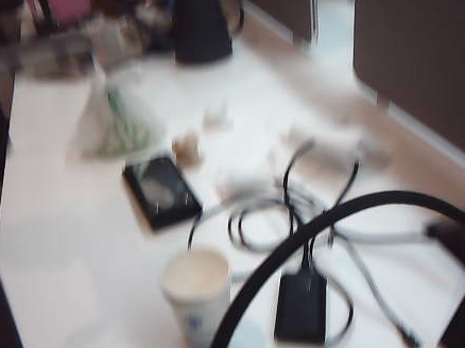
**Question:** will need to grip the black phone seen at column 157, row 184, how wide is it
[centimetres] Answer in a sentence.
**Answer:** For the black phone seen at column 157, row 184, the width is 7.8 centimetres.

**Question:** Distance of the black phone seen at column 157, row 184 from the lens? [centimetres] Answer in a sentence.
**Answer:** The scene depth at the black phone seen at column 157, row 184 is 74.4 centimetres.

